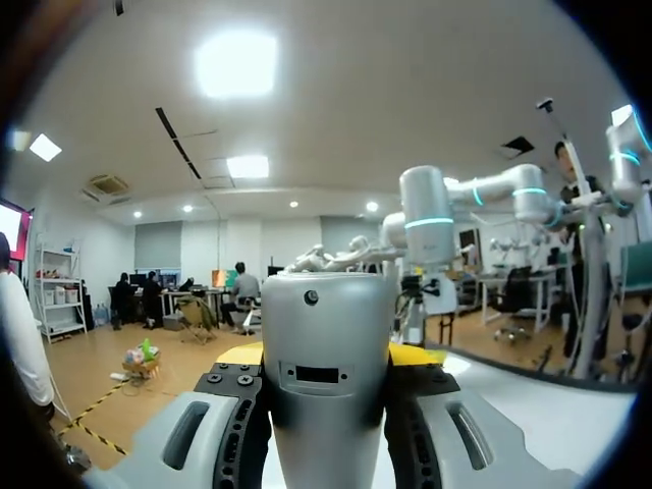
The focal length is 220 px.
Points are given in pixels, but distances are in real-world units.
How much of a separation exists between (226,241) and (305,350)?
4.983m

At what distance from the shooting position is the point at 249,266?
14.760ft

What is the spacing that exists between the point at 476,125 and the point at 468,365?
8.845 feet

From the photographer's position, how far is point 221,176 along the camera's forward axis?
3.004 meters

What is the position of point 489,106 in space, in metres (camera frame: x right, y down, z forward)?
(1.689, -1.559, 1.425)

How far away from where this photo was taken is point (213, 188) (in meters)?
3.357

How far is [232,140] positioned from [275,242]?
280.6cm

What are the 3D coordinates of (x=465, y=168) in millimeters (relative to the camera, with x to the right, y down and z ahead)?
(2320, -1453, 3023)

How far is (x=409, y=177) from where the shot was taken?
0.380 meters

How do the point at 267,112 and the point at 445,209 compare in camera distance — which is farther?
the point at 267,112

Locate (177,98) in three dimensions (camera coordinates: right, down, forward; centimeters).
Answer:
(-140.6, -141.1, 120.3)

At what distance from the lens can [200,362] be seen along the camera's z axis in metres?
2.018

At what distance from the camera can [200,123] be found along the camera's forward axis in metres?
1.681

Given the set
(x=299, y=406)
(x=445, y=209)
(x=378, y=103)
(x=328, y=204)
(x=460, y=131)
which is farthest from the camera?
(x=328, y=204)

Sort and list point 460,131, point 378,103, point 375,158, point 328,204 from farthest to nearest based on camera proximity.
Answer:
1. point 328,204
2. point 375,158
3. point 460,131
4. point 378,103

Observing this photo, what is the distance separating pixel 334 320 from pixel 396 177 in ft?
12.858

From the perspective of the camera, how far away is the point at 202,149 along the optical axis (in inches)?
85.07

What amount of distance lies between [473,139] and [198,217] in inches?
215.94

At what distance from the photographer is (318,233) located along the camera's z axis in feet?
16.268

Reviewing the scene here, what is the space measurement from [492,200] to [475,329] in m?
2.870

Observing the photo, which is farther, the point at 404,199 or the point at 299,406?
the point at 404,199

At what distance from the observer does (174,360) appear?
1.914 meters
